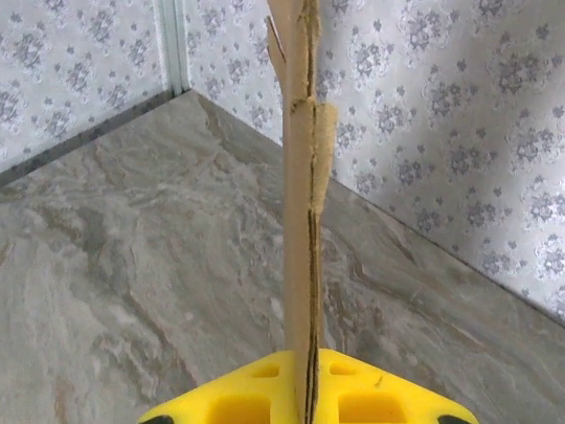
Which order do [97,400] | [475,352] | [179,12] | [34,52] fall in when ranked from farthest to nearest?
[179,12] > [34,52] > [475,352] > [97,400]

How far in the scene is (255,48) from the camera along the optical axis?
65.8 cm

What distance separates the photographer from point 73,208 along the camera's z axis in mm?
616

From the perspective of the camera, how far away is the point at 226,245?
601 mm

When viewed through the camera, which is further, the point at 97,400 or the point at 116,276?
the point at 116,276

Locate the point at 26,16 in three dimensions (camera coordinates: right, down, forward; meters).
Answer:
(-0.341, -0.262, 0.559)

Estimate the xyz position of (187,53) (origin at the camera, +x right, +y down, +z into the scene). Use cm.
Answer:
(-17.7, -29.6, 77.4)

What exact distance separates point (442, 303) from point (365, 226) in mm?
163

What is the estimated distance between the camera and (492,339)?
546mm

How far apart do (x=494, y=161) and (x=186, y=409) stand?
0.531 meters

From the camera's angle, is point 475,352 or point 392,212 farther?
point 392,212

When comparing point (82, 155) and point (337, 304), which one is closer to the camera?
point (337, 304)

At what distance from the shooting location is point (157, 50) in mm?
760

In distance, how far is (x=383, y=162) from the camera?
2.035ft

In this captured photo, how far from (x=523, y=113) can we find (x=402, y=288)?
0.279 metres

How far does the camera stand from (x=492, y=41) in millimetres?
430

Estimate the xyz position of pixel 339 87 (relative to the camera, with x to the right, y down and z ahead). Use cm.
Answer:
(8.3, -18.2, 59.4)

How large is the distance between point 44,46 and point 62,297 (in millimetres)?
359

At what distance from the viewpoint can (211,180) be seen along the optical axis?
0.680 metres

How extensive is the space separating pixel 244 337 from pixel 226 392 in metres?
0.463

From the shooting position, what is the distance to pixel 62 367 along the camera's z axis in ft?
1.549

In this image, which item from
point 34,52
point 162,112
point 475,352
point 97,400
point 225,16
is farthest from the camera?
point 162,112

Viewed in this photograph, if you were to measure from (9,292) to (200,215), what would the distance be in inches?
10.29
